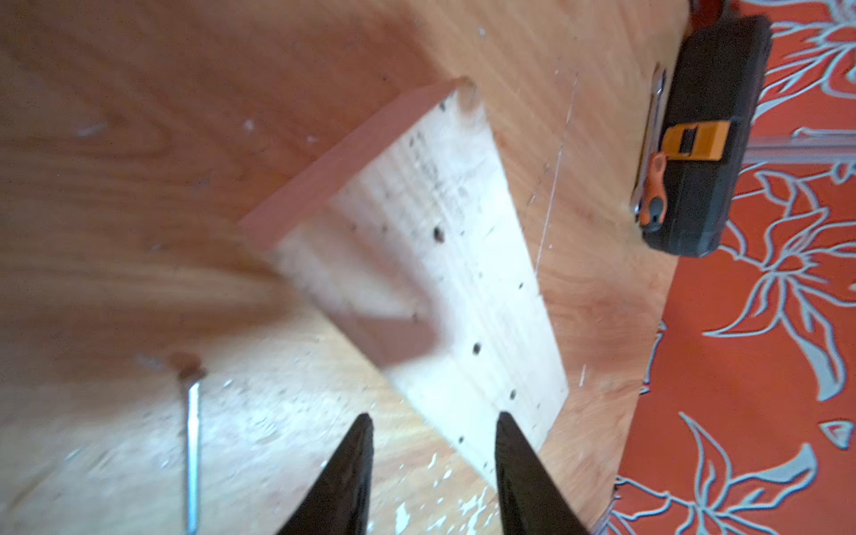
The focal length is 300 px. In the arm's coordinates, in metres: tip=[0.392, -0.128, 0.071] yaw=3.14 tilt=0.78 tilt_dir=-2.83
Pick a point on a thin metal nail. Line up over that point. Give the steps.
Thin metal nail: at (191, 440)
Spot straight below the gripper: (408, 406)
Gap right in the image ~ -0.057 m
Gap up in the image ~ -0.004 m
Image right, in the arm's axes = (cos(yaw), sin(yaw)) = (cos(3.14), sin(3.14)) = (-1.000, 0.002)
Image up, in the arm's axes = (-sin(yaw), cos(yaw)) = (-0.002, -1.000)
Move = gap right * image right + gap up * image up = -0.057 * (-1.000, 0.002) + (-0.004) * (-0.002, -1.000) = (0.057, 0.004) m
Goal = tip + move = (0.392, -0.128) + (0.057, 0.004) = (0.449, -0.124) m
Length of the move = sqrt(0.057**2 + 0.004**2) = 0.057 m
Already lined up (within 0.02 m)? 0.057 >= 0.02, so no
